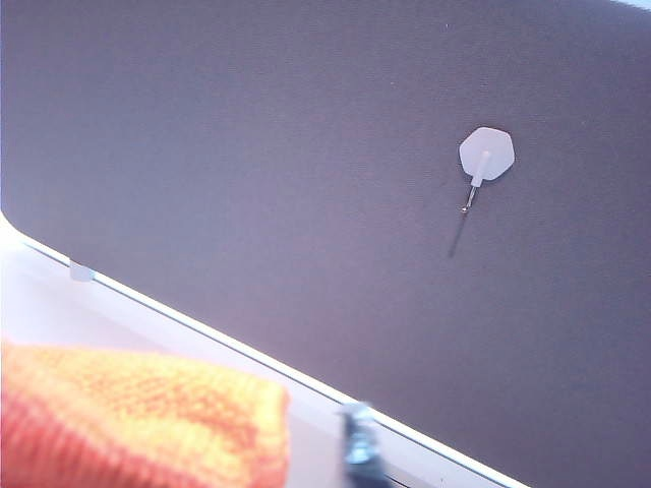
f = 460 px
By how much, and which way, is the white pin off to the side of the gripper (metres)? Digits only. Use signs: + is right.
0.096
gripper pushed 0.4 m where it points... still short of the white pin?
no
